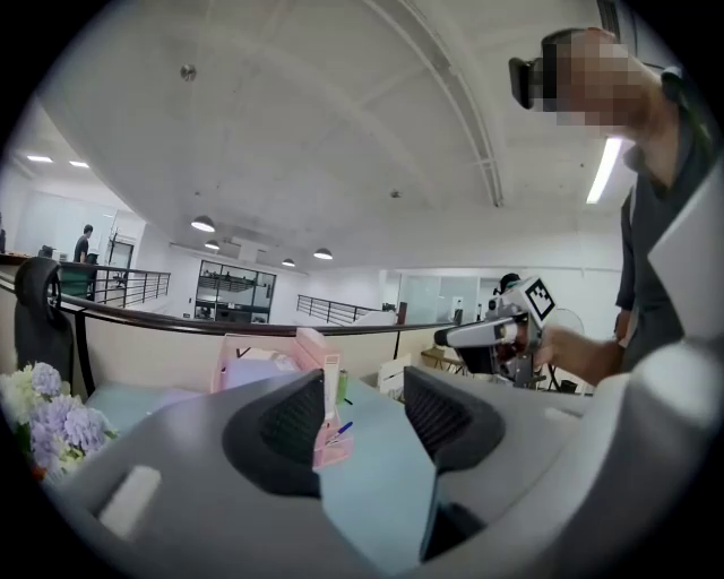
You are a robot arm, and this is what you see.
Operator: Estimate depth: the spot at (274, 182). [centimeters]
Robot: 330.6 centimeters
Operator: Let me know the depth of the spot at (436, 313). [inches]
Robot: 202.8 inches
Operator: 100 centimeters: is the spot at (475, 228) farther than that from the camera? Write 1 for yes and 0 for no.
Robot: 1
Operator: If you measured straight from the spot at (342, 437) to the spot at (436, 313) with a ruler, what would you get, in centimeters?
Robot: 534.4 centimeters
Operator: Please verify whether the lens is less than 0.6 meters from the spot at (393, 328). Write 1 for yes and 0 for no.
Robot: 0
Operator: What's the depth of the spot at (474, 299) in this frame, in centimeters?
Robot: 463.7 centimeters
